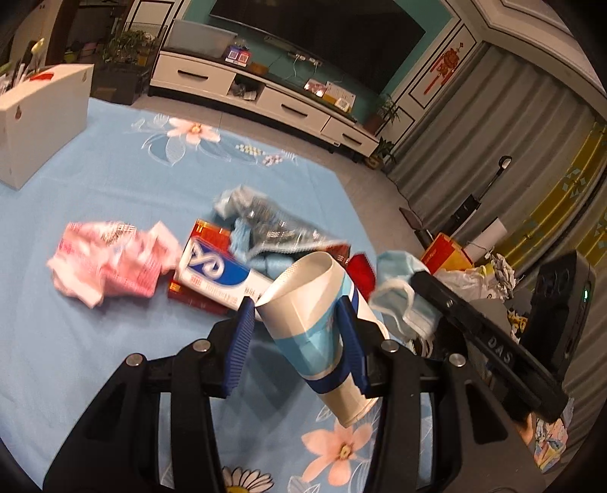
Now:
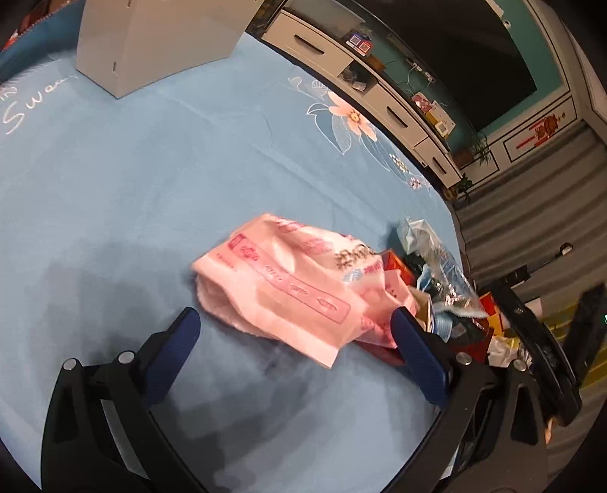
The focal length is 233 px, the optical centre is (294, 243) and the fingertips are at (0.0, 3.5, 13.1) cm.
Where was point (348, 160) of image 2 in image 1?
[177, 168]
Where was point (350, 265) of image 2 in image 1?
[114, 241]
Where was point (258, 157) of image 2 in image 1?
[93, 194]
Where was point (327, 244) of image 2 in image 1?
[96, 231]
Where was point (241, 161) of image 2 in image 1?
[83, 201]
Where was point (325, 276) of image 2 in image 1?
[98, 253]
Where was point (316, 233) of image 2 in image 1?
[89, 223]
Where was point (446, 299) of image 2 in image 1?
[263, 242]
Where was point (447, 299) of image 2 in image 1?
[265, 241]
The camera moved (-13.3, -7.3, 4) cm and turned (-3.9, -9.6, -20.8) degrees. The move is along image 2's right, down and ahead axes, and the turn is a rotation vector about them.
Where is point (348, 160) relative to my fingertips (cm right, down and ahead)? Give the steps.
Same point in image 1: (177, 168)
Lens distortion: too large to triangulate
Depth ≈ 26.6 cm
Right of the camera ≈ 6.6 cm
Down from the camera ≈ -10.1 cm
From the fingertips = (right, down, depth) − fingertips = (6.6, -10.1, 26.6) − (0.0, 3.5, 13.1) = (6.6, -13.6, 13.5) cm
Between the fingers? no
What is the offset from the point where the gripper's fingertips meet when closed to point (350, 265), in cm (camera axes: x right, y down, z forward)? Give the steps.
Same point in image 1: (114, 241)
Lens distortion: too large to triangulate
Depth ≈ 11.4 cm
Right of the camera = (x − centre x) × depth / focal length = (350 − 294) × 11.4 / 233 = 2.7 cm
Down from the camera = (y − centre y) × depth / focal length = (265 − 243) × 11.4 / 233 = 1.1 cm
From the fingertips = (right, down, depth) − fingertips = (2.7, 1.1, 11.4) − (0.0, 3.5, 13.1) = (2.7, -2.4, -1.7) cm
Between the fingers? no
